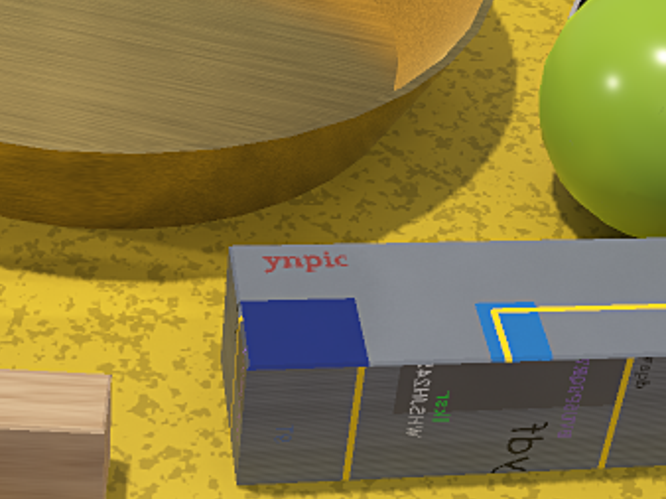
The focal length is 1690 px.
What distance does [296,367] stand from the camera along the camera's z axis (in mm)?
391

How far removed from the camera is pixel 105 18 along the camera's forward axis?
0.561 m

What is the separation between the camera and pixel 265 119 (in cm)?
52.6

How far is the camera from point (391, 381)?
398mm
